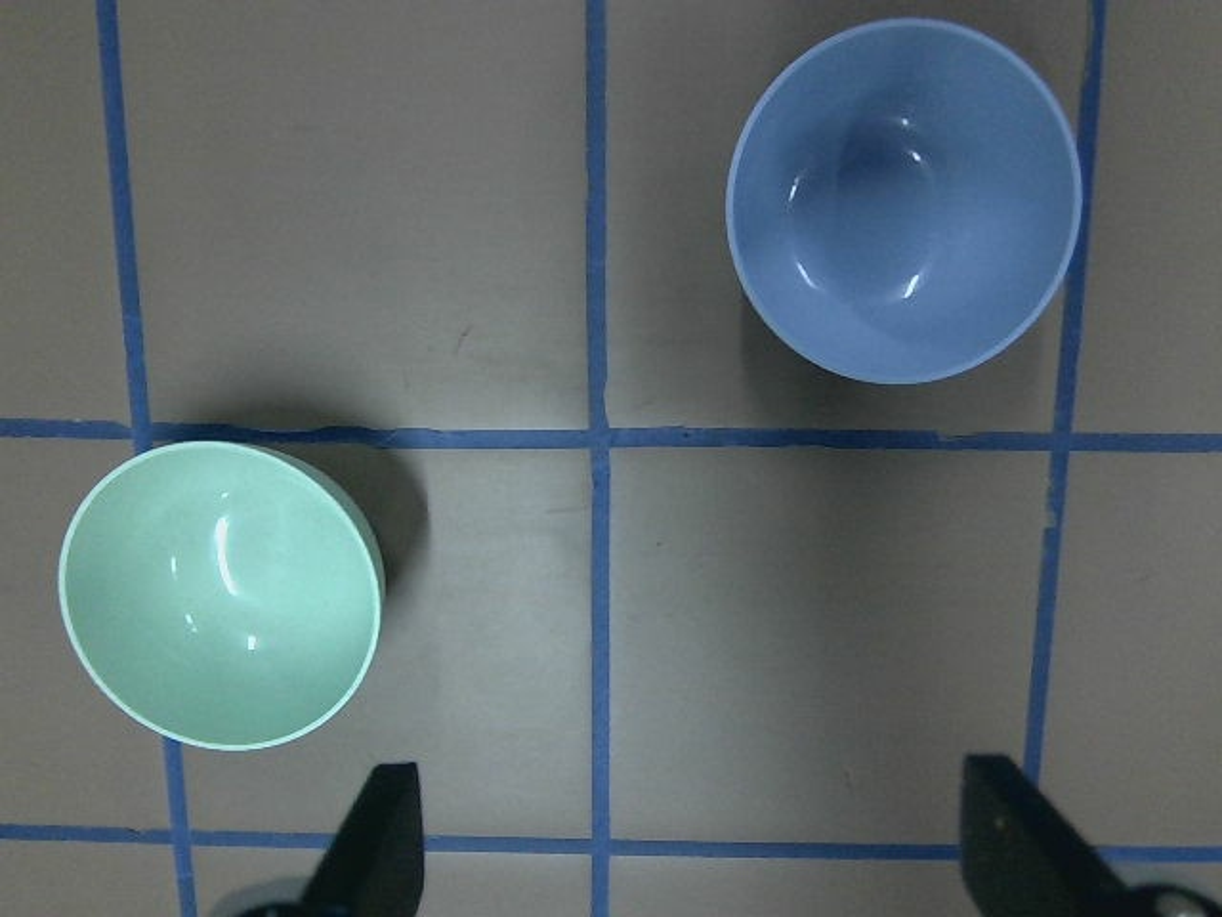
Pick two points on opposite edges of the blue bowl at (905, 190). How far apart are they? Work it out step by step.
Real span: about 14.9 cm
Edges: (728, 201), (1081, 201)
Span in the image = 1081 - 728 = 353 px
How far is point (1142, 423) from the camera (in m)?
0.461
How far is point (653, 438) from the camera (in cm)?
46.6
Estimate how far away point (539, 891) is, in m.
0.514
